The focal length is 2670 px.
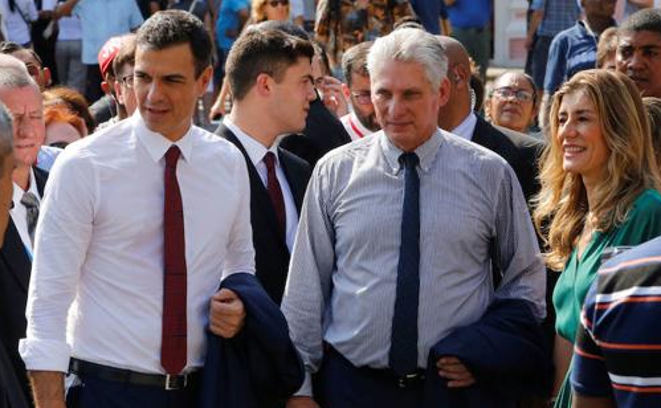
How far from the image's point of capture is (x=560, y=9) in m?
29.5

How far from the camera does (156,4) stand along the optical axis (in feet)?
113

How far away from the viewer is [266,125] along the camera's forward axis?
993cm

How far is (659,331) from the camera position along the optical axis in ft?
19.9

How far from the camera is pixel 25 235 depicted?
9156mm

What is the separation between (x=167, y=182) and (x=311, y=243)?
880mm

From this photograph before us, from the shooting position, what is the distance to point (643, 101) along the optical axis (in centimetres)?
947

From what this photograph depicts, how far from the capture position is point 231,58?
1023 cm

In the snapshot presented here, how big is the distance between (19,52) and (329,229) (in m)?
5.79

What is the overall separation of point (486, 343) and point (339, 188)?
75 cm

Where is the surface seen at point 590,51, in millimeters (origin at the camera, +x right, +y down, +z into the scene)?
(1727, -1018, 17740)

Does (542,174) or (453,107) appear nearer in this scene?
(542,174)

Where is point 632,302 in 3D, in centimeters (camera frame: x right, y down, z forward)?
(69, 23, 610)

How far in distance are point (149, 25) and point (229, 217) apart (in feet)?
2.21

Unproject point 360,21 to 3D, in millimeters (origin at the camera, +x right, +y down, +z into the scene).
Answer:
(237, -1420, 20795)

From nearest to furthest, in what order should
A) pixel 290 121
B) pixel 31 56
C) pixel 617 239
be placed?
pixel 617 239, pixel 290 121, pixel 31 56

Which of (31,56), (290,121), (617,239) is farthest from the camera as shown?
(31,56)

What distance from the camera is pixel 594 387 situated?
21.2ft

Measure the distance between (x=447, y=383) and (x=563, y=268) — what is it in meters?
0.54

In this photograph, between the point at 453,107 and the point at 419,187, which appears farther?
the point at 453,107

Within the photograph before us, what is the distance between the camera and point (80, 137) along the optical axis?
40.7ft

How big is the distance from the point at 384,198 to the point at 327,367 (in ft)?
2.02

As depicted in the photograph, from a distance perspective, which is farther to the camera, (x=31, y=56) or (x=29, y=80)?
(x=31, y=56)
